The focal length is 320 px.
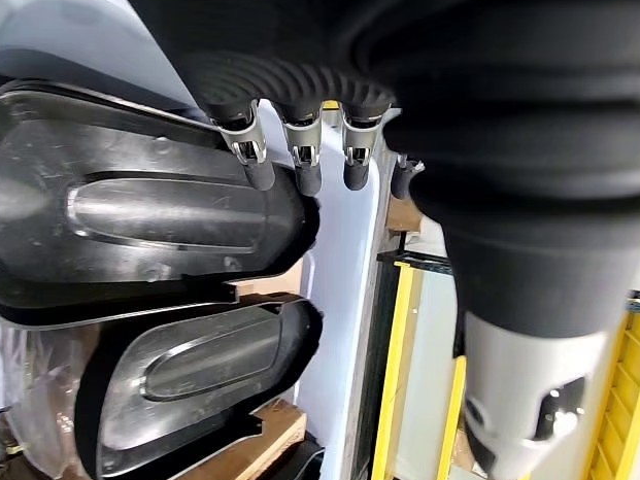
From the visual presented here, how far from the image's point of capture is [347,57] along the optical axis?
65mm

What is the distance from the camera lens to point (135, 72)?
21.2cm

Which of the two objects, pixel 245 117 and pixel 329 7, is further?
pixel 245 117

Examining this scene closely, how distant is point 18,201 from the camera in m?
0.21

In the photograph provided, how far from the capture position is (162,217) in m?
0.28

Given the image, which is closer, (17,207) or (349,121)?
(349,121)

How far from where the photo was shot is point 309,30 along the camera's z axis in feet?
0.21

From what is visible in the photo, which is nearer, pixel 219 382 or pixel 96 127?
pixel 96 127

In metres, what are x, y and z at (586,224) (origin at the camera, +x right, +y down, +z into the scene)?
(0.037, -0.002, 0.045)

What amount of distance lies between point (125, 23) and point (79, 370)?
0.24 m

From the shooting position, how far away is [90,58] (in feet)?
0.64

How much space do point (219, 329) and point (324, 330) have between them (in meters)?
0.18

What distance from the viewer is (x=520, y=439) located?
5.9cm

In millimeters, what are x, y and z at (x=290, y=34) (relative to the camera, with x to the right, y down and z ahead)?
(-6, -41, 67)

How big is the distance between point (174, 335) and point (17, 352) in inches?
6.01

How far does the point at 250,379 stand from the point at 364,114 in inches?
13.00

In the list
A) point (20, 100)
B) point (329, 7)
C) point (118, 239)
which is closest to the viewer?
point (329, 7)

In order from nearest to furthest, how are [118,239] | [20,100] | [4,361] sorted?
1. [20,100]
2. [118,239]
3. [4,361]

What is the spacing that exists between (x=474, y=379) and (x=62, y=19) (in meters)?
0.21

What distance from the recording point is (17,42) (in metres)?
0.17

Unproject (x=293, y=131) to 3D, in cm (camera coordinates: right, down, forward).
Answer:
(-1.2, -4.8, 14.8)

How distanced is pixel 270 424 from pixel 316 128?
15.89 inches

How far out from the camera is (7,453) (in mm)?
297
